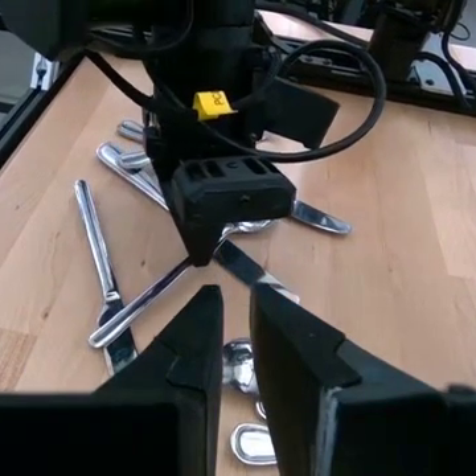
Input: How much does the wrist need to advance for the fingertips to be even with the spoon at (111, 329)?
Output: 14.2 cm.
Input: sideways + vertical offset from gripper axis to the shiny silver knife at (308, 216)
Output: Right 8.3 cm / down 5.5 cm.
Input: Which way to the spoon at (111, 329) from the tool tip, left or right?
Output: Left.
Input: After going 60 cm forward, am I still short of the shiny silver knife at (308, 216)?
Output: Nope.
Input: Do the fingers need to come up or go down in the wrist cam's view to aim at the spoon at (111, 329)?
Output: Down.
